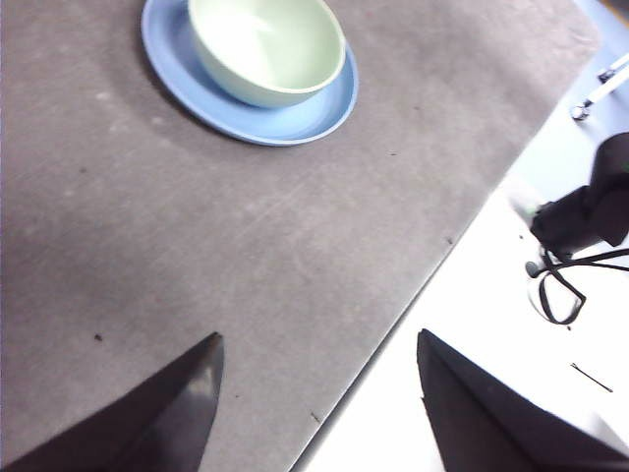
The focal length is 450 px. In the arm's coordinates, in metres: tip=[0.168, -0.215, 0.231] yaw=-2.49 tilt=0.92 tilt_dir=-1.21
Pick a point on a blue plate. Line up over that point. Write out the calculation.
Blue plate: at (300, 123)
Where the gripper would land: (210, 428)
Error right in the image ≈ 0.051 m
Error up in the image ≈ 0.269 m
Image right, in the arm's axes = (cos(yaw), sin(yaw)) = (cos(-2.49), sin(-2.49)) = (-0.795, -0.606)
Image up, in the arm's axes = (-sin(yaw), cos(yaw)) = (0.606, -0.795)
Move = error right × image right + error up × image up = 0.051 × (-0.795, -0.606) + 0.269 × (0.606, -0.795) = (0.122, -0.245) m
Goal = tip + move = (0.168, -0.215) + (0.122, -0.245) = (0.290, -0.460) m
Distance to move = √(0.122² + (-0.245)²) = 0.274 m
Lined up to begin with (within 0.02 m)? 0.274 ≥ 0.02, so no
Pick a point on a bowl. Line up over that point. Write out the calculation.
Bowl: at (271, 53)
Where the gripper would land: (210, 428)
Error right in the image ≈ 0.017 m
Error up in the image ≈ 0.344 m
Image right, in the arm's axes = (cos(yaw), sin(yaw)) = (cos(-2.49), sin(-2.49)) = (-0.795, -0.606)
Image up, in the arm's axes = (-sin(yaw), cos(yaw)) = (0.606, -0.795)
Move = error right × image right + error up × image up = 0.017 × (-0.795, -0.606) + 0.344 × (0.606, -0.795) = (0.195, -0.284) m
Goal = tip + move = (0.168, -0.215) + (0.195, -0.284) = (0.363, -0.499) m
Distance to move = √(0.195² + (-0.284)²) = 0.345 m
Lined up to begin with (within 0.02 m)? 0.345 ≥ 0.02, so no
